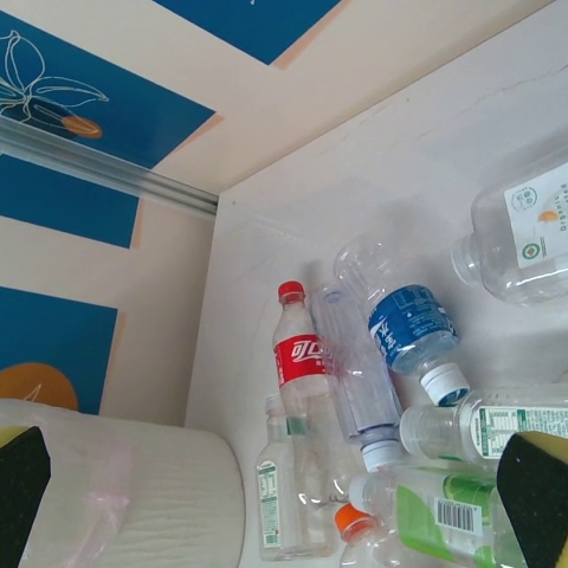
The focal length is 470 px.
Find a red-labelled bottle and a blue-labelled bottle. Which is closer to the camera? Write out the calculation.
Red-labelled bottle: at (301, 355), depth ≈ 47.0 cm
Blue-labelled bottle: at (411, 326), depth ≈ 36.2 cm
Comparison: 36.2 < 47.0
Answer: blue-labelled bottle
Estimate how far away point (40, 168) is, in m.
0.751
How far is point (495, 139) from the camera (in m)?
0.398
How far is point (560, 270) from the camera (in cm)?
28.3
